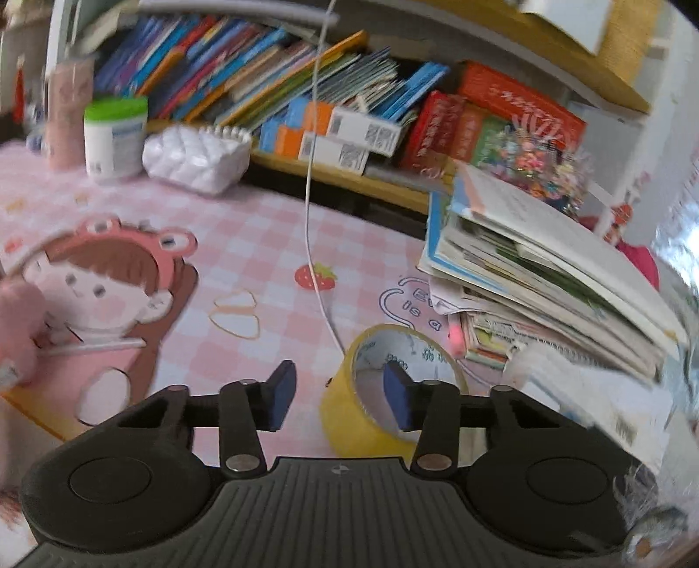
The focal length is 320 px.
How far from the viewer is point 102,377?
169 mm

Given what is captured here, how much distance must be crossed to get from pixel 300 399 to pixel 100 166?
38.1cm

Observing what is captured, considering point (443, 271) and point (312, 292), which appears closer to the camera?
point (443, 271)

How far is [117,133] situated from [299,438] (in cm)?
39.5

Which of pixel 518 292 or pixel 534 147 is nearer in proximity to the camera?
pixel 518 292

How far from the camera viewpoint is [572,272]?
19.8cm

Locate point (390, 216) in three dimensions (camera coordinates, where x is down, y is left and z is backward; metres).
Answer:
(-0.101, -0.073, -0.435)

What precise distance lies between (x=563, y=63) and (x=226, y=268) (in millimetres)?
526

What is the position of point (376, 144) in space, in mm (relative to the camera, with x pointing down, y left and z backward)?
(-186, -50, -388)

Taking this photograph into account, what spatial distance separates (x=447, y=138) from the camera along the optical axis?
443 millimetres

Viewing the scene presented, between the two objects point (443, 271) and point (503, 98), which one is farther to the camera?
point (503, 98)

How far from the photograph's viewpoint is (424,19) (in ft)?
1.232

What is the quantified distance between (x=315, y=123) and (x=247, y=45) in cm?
17.7

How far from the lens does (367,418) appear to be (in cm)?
15.3

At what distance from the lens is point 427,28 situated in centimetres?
38.8

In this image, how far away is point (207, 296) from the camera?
25.0 cm

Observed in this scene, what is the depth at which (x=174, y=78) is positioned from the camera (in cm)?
40.2

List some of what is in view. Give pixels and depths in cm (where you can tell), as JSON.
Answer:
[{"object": "white cable", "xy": [307, 211]}, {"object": "yellow tape roll", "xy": [349, 419], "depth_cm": 16.3}]
